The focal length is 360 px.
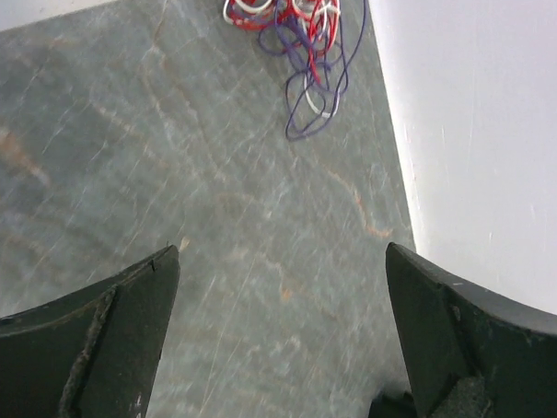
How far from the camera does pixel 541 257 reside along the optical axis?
48.7cm

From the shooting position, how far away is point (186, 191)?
0.253 metres

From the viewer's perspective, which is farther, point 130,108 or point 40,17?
point 130,108

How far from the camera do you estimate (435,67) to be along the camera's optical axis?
1.401 ft

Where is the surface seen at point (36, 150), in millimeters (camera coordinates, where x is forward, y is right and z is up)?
(186, -124, 30)

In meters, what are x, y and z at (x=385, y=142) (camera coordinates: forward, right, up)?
(0.462, 0.138, 0.086)

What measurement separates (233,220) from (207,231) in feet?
0.084

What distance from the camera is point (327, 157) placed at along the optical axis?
1.220 feet

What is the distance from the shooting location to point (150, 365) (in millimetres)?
118

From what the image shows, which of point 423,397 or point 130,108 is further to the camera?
point 130,108

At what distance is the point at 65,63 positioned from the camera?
192 mm

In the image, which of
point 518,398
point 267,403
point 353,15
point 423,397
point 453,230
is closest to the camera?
point 518,398

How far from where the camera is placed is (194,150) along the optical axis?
10.05 inches

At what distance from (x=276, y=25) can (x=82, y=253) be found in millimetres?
206

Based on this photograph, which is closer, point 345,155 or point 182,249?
point 182,249

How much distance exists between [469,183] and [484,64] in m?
0.159

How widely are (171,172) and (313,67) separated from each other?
0.477ft

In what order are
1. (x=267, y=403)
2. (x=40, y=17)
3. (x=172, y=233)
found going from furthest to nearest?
(x=267, y=403) > (x=172, y=233) > (x=40, y=17)

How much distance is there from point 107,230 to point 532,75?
1.426 feet

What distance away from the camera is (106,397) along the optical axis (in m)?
0.090

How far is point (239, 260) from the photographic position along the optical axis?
295 millimetres

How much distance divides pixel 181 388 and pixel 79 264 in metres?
0.123

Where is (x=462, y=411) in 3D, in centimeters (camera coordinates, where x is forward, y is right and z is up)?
(8.5, 4.4, -4.8)
